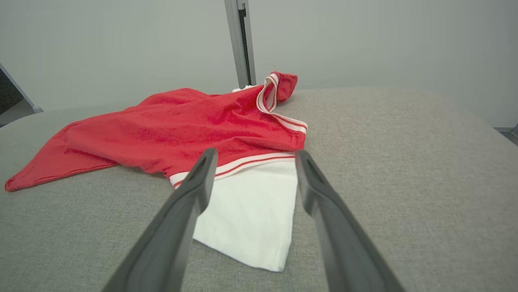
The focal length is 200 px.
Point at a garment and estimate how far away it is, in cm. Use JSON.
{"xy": [190, 125], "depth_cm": 28.9}
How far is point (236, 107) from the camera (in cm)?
32.3
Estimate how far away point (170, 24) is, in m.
0.604
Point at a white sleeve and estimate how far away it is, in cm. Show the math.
Position in the image: (251, 210)
Opposite edges: (237, 260), (259, 162)
Apparent span = √((259 − 237)² + (260 − 162)²) = 100 px
Real span ≈ 10.5 cm
Depth = focal length × real span ÷ apparent span = 200 × 10.5 ÷ 100 = 21.0 cm
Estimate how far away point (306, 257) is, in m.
0.165
